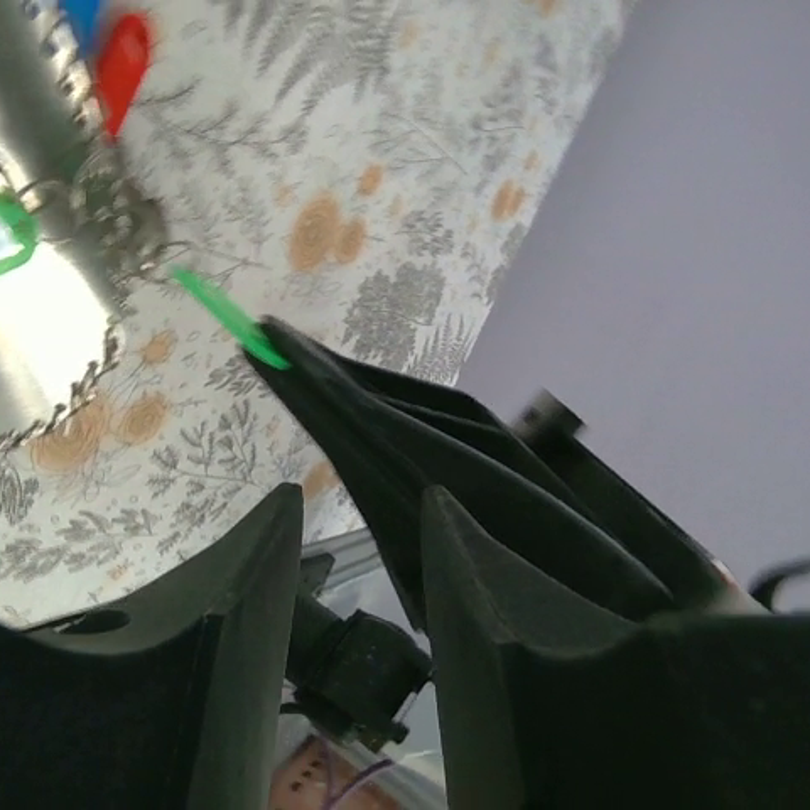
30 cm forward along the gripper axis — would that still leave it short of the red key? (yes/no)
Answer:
no
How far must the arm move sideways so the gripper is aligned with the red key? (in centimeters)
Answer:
8.0 cm left
